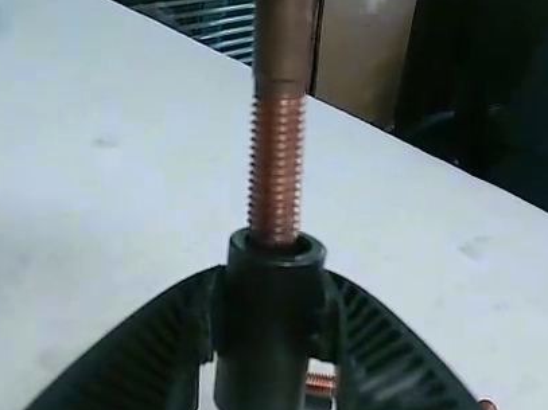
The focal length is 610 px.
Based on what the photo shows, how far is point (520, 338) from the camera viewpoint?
1.047 feet

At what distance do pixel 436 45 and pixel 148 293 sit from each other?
3.987ft

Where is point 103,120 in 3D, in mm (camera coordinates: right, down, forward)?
(-122, -61, 437)

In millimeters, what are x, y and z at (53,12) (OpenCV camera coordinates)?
(-217, -190, 600)

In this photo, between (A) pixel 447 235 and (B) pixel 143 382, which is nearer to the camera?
(B) pixel 143 382

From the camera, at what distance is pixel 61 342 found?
263mm

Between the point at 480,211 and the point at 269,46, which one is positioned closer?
the point at 269,46

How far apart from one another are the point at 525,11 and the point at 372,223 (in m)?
0.258

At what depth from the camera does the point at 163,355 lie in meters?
0.099

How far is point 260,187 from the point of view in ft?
0.384

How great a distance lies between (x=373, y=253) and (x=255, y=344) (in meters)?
0.249

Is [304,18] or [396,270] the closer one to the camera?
[304,18]

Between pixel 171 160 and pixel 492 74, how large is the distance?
12.84 inches

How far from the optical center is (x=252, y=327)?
0.118 meters

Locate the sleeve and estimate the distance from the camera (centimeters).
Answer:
(268, 366), 12.0 centimeters

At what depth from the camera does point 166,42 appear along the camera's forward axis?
1.953ft

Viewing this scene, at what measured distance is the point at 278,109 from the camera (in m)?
0.112

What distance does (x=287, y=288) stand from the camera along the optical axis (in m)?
0.115
